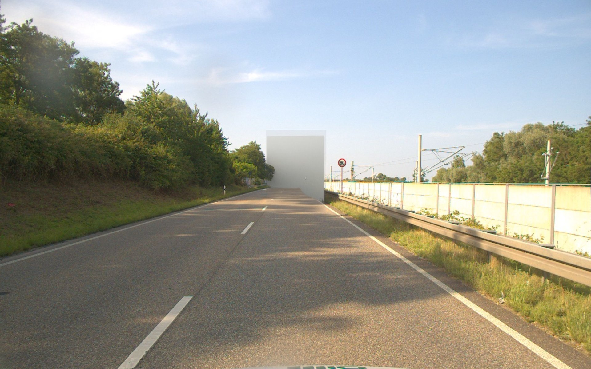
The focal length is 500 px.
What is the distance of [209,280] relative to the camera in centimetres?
760

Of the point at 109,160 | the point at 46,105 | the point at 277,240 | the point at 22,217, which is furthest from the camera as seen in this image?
the point at 46,105

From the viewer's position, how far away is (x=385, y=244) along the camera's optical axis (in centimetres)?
1256

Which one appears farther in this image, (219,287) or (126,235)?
(126,235)

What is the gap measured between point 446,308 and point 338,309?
135 centimetres

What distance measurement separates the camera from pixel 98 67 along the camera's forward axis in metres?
55.0

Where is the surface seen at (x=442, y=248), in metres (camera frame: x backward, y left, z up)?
(-10.59, -3.03, -1.36)

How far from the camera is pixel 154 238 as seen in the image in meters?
13.1

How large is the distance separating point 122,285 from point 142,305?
1.43 metres

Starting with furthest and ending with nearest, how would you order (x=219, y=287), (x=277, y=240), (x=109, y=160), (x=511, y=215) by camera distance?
(x=109, y=160), (x=511, y=215), (x=277, y=240), (x=219, y=287)

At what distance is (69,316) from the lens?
555 centimetres

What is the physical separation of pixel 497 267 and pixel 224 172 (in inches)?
2510

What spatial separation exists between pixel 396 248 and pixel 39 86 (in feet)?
130

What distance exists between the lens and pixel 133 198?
29.6m

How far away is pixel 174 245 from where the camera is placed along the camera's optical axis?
11751mm

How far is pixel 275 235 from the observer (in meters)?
14.3

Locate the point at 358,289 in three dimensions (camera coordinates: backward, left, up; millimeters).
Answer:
(-7314, -851, -1511)

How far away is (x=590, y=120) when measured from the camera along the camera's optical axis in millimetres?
79978

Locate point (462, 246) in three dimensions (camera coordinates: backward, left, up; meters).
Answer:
(-11.24, -3.66, -1.41)

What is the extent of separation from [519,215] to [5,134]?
24.8m

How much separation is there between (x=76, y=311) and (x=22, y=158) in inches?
690

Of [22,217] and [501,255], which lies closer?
[501,255]

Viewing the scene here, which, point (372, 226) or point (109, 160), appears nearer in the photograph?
point (372, 226)
